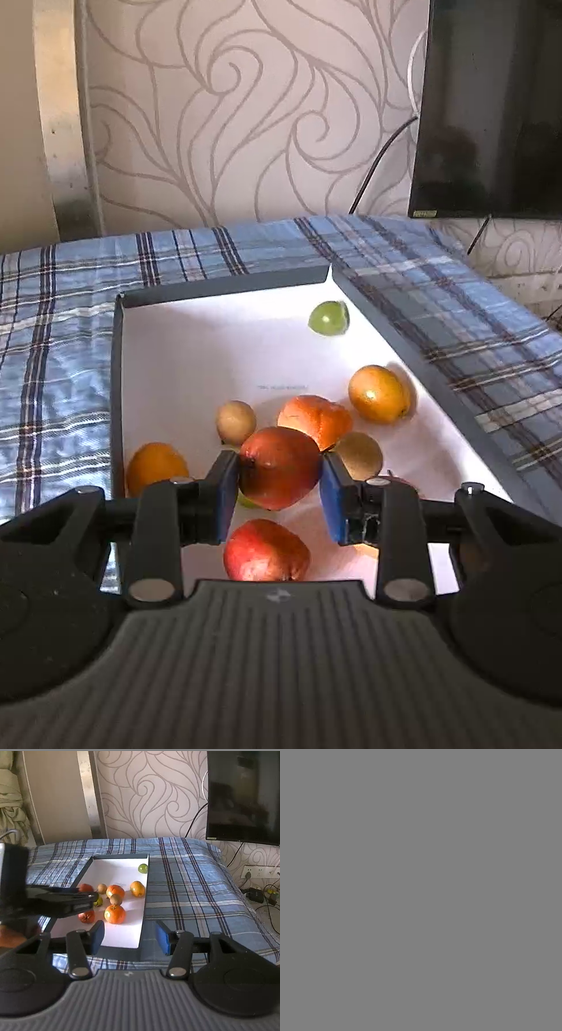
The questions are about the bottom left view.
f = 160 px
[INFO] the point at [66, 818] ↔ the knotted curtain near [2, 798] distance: 34.0 cm.
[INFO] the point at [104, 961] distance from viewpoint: 24.9 cm.
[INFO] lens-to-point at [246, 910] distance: 31.9 cm.
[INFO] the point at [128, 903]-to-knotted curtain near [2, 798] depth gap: 8.7 cm.
